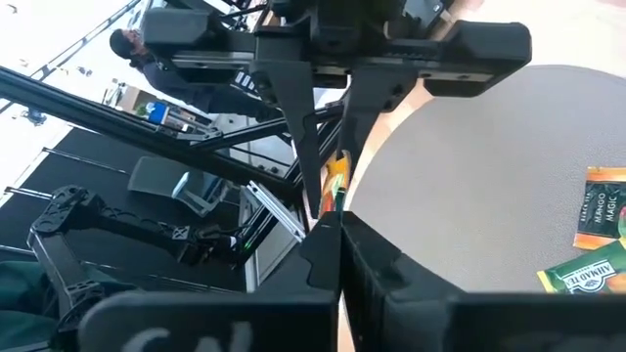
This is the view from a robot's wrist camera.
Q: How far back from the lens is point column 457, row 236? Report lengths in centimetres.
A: 33.9cm, roughly.
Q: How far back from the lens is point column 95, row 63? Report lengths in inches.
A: Somewhere near 154.2in.
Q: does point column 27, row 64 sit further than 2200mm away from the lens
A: yes
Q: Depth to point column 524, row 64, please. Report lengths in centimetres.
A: Maybe 14.9cm.
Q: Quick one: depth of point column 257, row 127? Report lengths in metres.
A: Maybe 0.565m.
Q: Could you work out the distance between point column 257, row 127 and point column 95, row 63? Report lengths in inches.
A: Somewhere around 174.8in.
